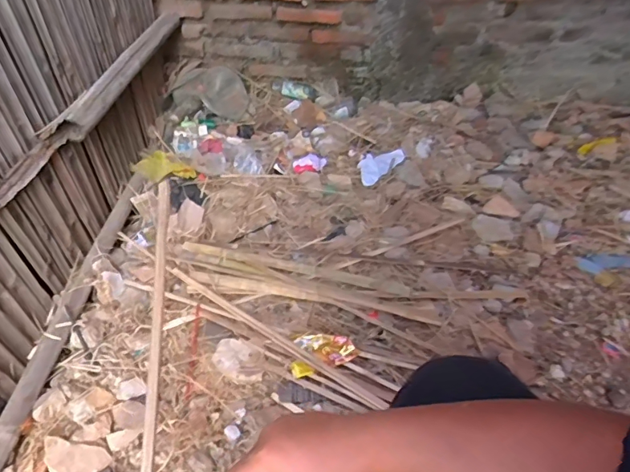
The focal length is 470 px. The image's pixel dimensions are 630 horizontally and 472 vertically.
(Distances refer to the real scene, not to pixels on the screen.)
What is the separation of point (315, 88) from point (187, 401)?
1137 millimetres

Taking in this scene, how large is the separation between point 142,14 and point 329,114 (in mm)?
657

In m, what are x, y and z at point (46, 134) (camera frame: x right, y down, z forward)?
(-0.553, -0.210, 0.932)

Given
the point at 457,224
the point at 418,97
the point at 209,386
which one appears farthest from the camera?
the point at 418,97

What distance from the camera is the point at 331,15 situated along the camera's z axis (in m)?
1.546

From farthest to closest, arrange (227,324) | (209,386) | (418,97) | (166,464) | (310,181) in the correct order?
(418,97), (310,181), (227,324), (209,386), (166,464)

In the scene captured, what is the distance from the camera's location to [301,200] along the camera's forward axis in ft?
4.273

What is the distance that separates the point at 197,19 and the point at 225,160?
586 millimetres

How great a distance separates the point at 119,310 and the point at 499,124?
1.276 metres

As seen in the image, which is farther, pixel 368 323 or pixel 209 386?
pixel 368 323

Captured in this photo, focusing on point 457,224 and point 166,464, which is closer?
point 166,464

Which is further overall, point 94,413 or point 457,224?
point 457,224

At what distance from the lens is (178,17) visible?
1.587 metres

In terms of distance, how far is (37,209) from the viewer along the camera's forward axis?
3.020 feet

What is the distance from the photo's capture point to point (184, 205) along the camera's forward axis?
126.5cm

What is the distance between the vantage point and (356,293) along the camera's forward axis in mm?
1076

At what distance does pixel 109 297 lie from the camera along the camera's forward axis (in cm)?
102.7

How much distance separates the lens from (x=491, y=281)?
1.134 m

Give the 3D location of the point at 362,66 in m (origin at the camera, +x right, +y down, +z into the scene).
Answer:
(0.159, -0.581, 1.614)

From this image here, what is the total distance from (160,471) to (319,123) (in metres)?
1.150

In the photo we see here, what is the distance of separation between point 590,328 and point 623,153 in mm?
639

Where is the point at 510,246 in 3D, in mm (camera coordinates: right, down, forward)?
(489, 27, 1205)

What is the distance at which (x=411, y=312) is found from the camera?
105.9 cm
